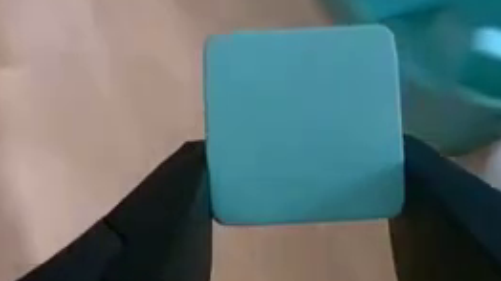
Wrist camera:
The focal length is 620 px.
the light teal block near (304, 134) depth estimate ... 94 millimetres
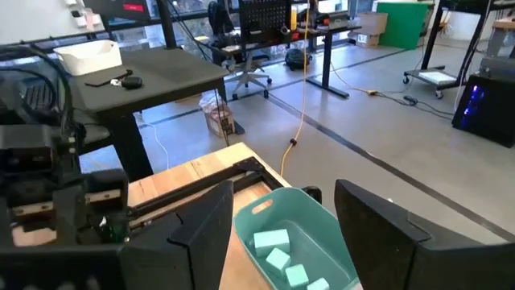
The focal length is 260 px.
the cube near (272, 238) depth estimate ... 458 millimetres
